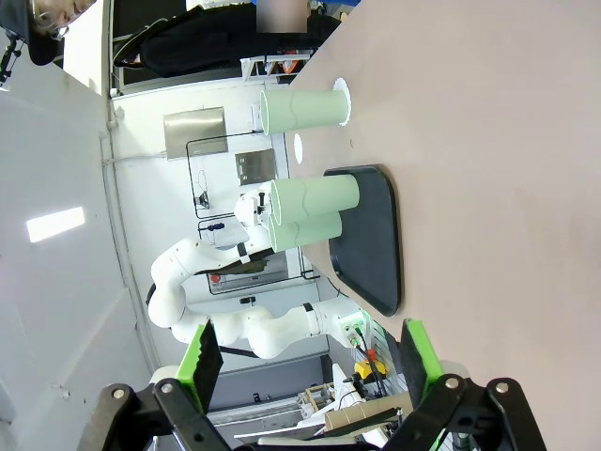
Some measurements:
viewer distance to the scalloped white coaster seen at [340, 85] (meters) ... 0.6
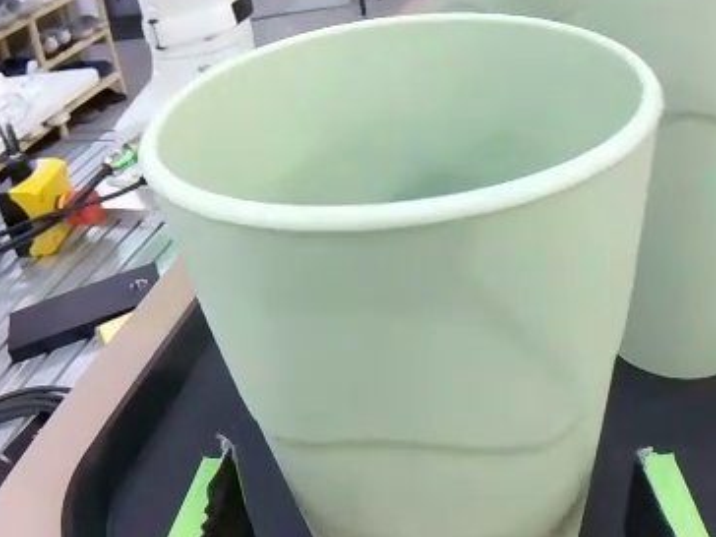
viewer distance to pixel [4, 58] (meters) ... 2.8
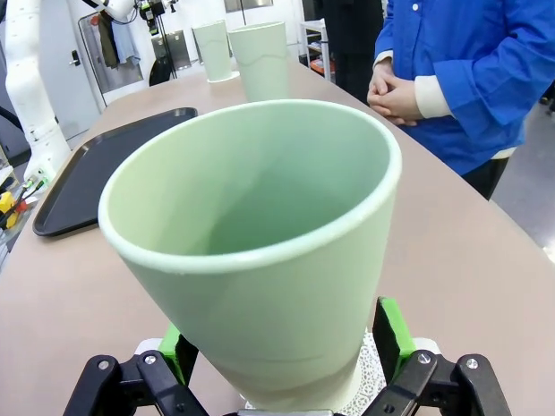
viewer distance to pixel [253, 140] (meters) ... 0.1
